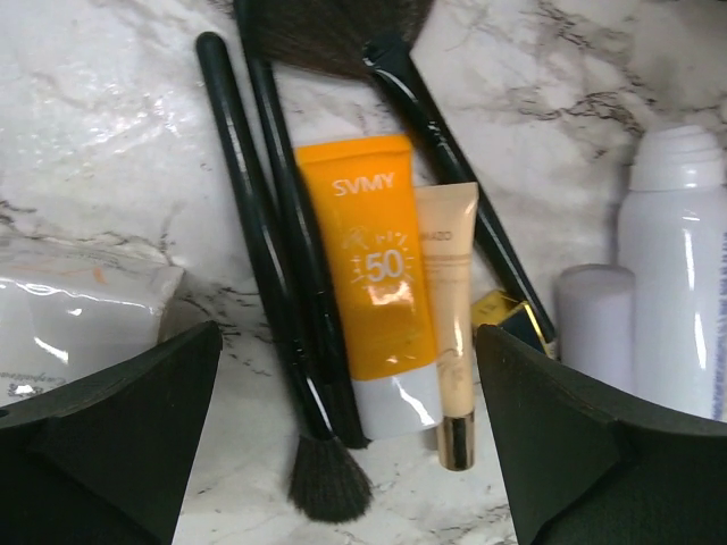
nearer item, the white packet located at (68, 329) vs the beige tube located at (450, 329) = white packet
the orange tube located at (366, 284) depth (cm) = 16.5
depth reading for the gold-black lipstick located at (514, 318) (cm) = 18.4
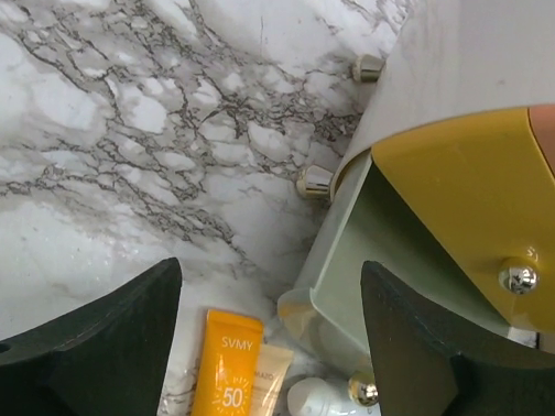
nearer item, the spot at (350, 9) vs the orange tube located at (222, 397) = orange tube located at (222, 397)
the cream tube located at (264, 381) depth (cm) = 27.8
depth reading for the counter located at (66, 110) (cm) = 22.7
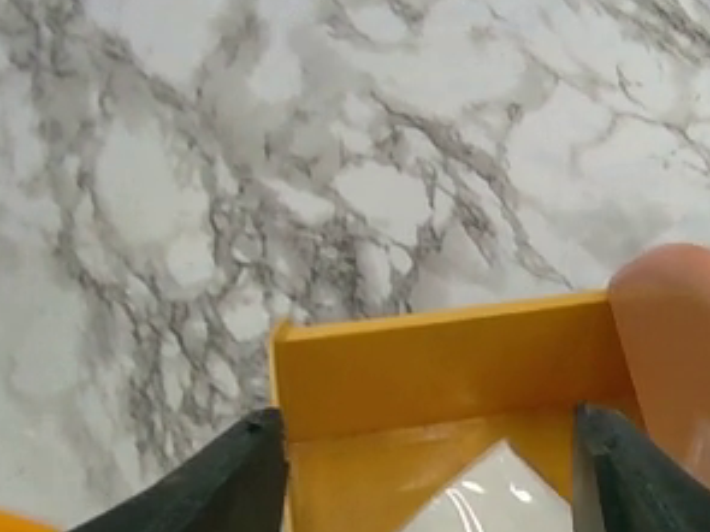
the spot at (655, 34) depth (cm) = 56.5
depth reading for the spot at (696, 253) (cm) = 22.3
